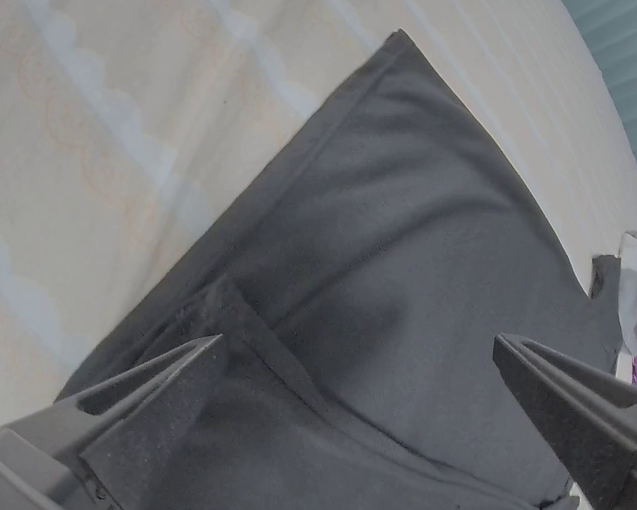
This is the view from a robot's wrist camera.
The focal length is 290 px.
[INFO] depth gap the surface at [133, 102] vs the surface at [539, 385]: 0.041 metres
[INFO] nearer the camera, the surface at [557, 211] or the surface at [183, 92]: the surface at [183, 92]
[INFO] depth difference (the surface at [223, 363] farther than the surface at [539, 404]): 0.046 metres
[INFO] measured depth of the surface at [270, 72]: 0.131 metres
